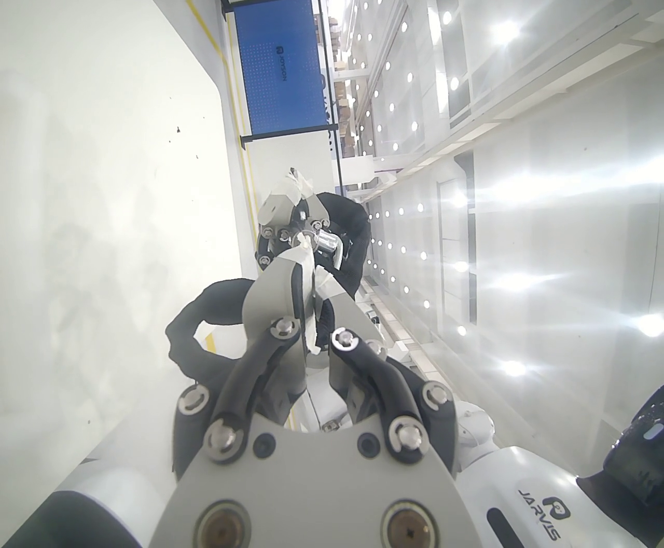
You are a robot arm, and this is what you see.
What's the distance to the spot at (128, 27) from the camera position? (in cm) 30.9 cm
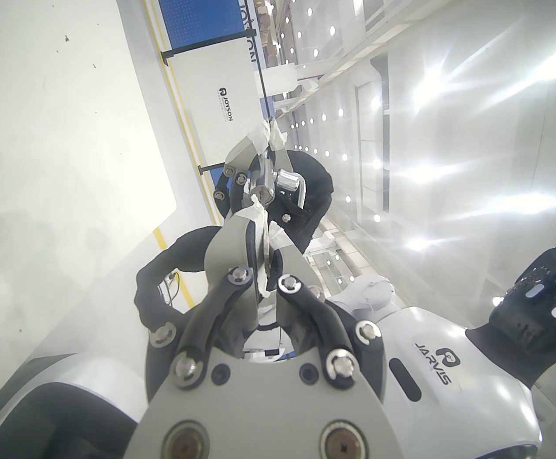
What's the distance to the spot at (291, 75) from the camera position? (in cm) 484.6 cm
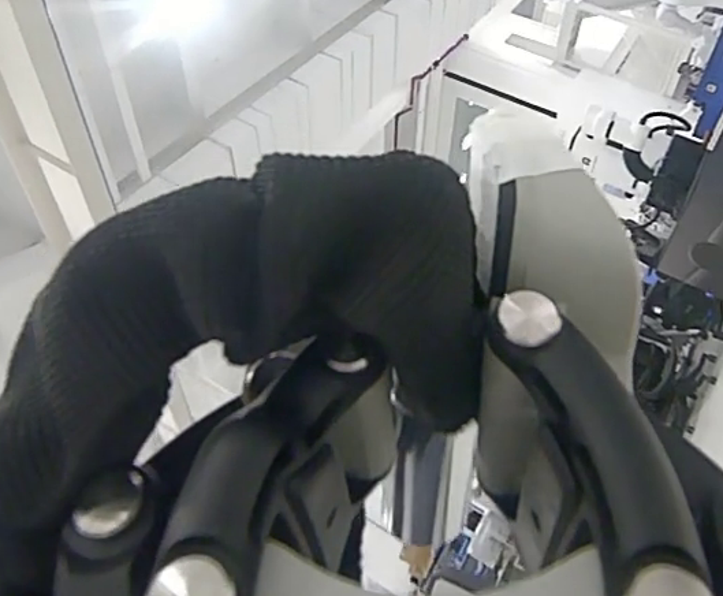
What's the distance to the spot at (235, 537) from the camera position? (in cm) 7.5 cm
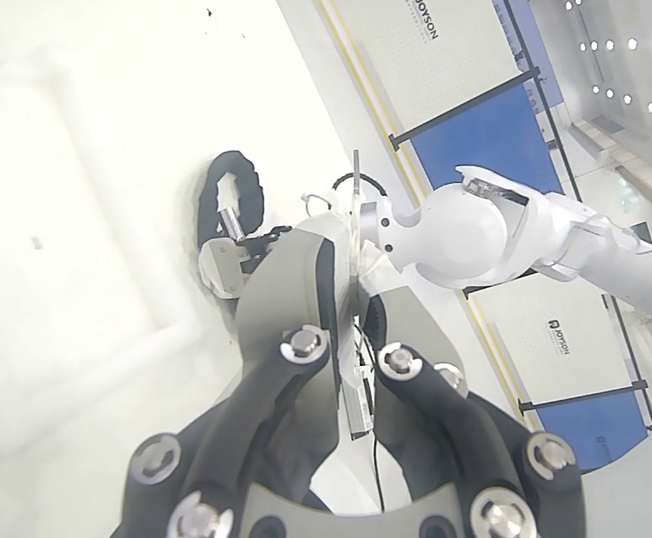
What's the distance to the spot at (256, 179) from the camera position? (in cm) 52.8 cm
